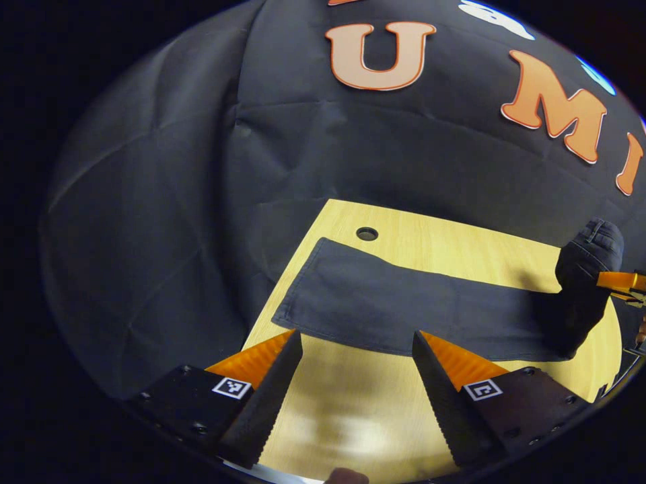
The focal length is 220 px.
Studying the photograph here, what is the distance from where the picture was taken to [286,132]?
0.435 m

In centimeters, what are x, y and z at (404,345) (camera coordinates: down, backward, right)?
(16.4, -24.9, 10.6)

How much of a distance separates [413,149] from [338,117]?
17.1cm

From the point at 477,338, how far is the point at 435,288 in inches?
4.91

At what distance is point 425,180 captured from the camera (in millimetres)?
403

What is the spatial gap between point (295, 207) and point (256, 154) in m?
0.193

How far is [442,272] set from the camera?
35.6cm

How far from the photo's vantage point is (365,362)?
0.784 ft

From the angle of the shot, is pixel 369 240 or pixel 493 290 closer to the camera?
pixel 493 290

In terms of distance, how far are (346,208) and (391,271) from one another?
23.7 centimetres

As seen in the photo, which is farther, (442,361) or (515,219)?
(515,219)

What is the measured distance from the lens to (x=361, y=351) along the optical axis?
25.3cm

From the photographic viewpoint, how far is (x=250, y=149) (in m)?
0.485

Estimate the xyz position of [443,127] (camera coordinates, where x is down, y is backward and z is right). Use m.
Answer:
(-0.252, -0.306, 0.216)

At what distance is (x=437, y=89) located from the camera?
0.832ft

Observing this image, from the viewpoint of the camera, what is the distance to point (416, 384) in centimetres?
20.2

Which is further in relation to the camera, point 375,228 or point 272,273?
point 272,273

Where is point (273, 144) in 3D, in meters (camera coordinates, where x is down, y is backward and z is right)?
(-0.268, -0.468, -0.129)

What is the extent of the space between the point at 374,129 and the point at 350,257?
0.292 m

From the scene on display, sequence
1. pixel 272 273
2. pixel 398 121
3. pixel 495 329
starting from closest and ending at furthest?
pixel 495 329 < pixel 398 121 < pixel 272 273

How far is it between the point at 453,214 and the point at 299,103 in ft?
1.498

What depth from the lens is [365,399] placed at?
196 millimetres

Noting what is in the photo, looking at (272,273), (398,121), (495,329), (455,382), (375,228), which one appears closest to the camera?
(455,382)
